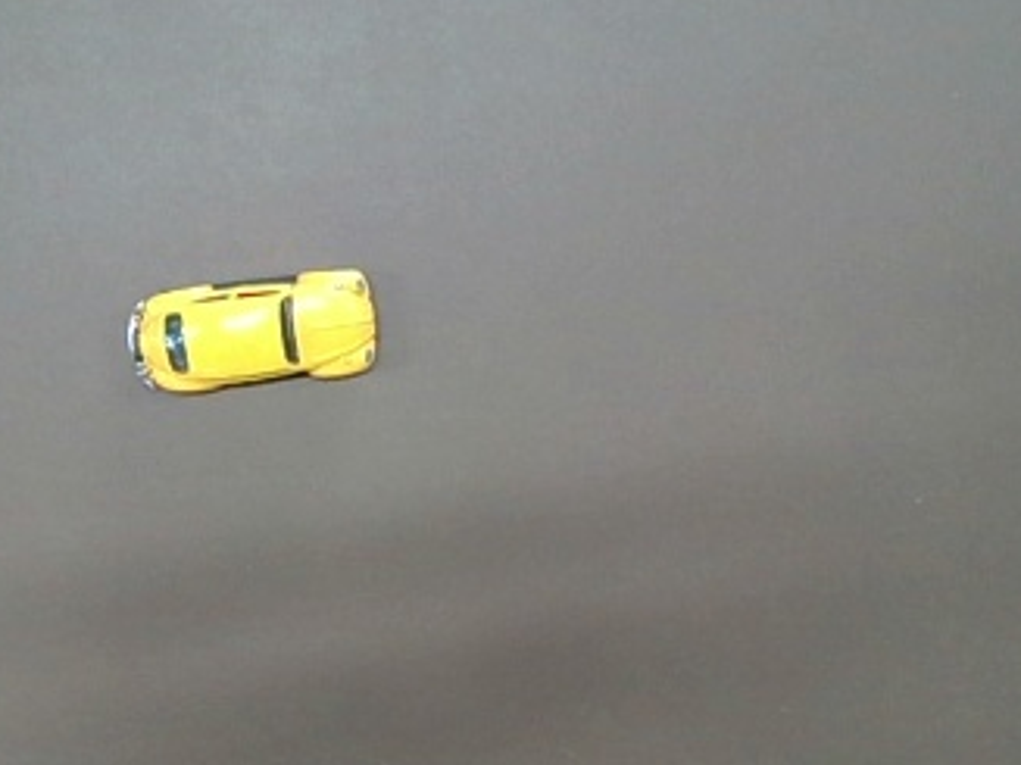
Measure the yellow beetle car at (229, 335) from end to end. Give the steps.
Actual size ≈ 11.2 cm
Edge pixels: (129, 346), (377, 319)
Apparent size = √((377 − 129)² + (346 − 319)²) = 249 px
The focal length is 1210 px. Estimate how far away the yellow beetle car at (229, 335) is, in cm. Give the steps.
Depth = focal length × actual size / apparent size = 1210 × 11.2 / 249 = 54.4 cm
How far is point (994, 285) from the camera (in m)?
0.561
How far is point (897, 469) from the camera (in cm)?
57.5
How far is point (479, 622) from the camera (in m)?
0.584
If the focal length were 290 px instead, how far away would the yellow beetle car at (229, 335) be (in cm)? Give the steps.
Depth = focal length × actual size / apparent size = 290 × 11.2 / 249 = 13.0 cm
